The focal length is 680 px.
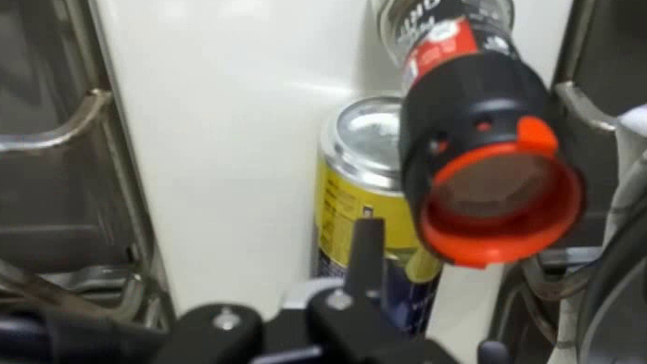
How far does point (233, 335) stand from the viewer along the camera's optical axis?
116mm

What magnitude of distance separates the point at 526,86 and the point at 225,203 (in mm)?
166

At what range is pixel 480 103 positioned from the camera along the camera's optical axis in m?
0.171

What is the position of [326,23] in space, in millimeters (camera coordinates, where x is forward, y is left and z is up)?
(252, -2, 58)

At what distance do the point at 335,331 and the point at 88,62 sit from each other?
185 mm

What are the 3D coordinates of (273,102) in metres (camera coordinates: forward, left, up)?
(0.273, 0.019, 0.031)

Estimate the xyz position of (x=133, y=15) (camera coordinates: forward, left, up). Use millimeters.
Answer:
(250, 66, 58)

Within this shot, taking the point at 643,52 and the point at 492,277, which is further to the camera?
the point at 492,277

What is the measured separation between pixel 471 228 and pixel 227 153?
0.430 feet

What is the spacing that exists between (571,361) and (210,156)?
207 mm

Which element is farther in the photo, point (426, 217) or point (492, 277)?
point (492, 277)

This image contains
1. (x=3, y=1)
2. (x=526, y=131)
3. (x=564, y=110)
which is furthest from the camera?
(x=564, y=110)

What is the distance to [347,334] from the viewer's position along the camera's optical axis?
0.366 feet

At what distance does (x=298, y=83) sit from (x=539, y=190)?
11.7 centimetres

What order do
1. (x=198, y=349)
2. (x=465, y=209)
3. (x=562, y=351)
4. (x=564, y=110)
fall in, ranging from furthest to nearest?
(x=562, y=351), (x=564, y=110), (x=465, y=209), (x=198, y=349)

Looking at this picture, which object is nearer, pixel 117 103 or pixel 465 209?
pixel 465 209

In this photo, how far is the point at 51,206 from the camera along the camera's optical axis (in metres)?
0.317

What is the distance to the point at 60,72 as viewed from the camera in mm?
272

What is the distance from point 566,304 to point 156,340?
9.79 inches

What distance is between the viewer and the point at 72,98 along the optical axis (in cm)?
28.0

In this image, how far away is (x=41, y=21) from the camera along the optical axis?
0.258 m

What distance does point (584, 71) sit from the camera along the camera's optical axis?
0.887 feet

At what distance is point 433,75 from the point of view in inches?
7.31
